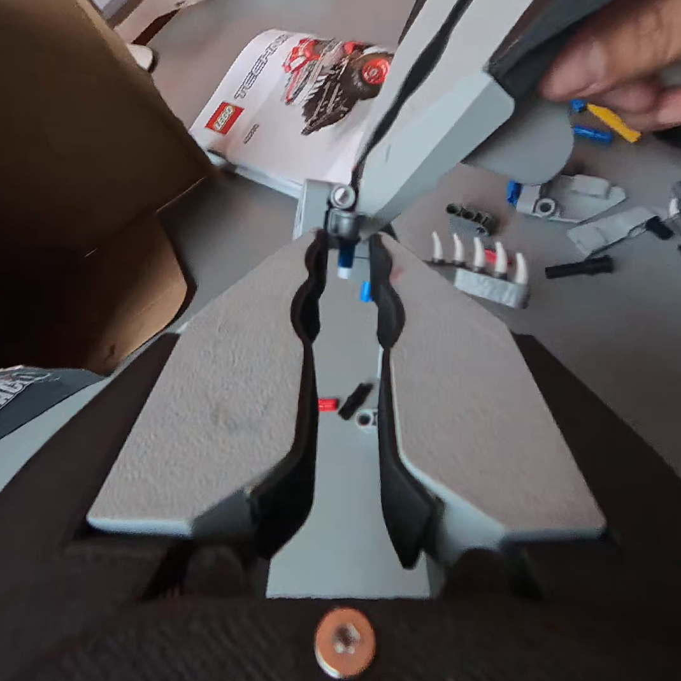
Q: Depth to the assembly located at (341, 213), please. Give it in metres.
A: I'd say 0.153m.
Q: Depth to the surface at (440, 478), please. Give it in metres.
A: I'd say 0.072m.
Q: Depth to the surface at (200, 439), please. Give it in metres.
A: I'd say 0.078m.
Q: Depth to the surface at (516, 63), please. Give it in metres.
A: I'd say 0.122m.
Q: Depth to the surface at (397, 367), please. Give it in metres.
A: I'd say 0.088m.
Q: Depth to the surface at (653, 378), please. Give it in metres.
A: I'd say 0.180m.
